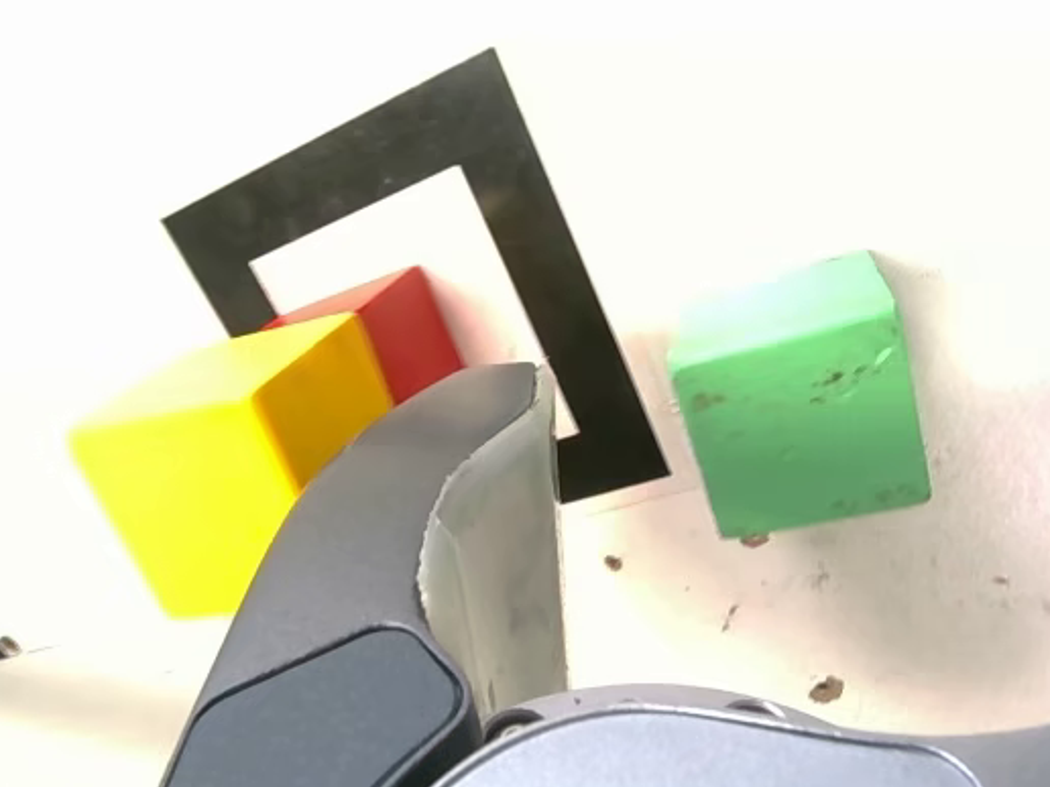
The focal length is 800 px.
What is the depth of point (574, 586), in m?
0.224
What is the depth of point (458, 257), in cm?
18.7
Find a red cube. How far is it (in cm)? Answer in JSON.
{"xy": [397, 308], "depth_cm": 17.5}
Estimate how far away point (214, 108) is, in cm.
18.4
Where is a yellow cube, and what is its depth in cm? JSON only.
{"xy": [198, 460], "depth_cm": 12.7}
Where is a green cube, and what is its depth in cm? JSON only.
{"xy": [790, 369], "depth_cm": 14.1}
